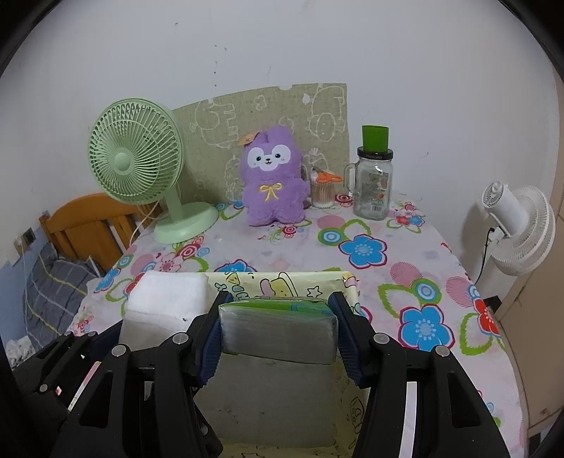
<question>What depth would a depth sensor at the camera report for the green desk fan? Give it in mm.</question>
<answer>289 mm</answer>
<question>In this image, is the purple plush toy narrower than 300 mm? Return a boolean.</question>
<answer>True</answer>
<question>The green lid vs the purple plush toy, which is nearer the lens?</question>
<answer>The green lid</answer>
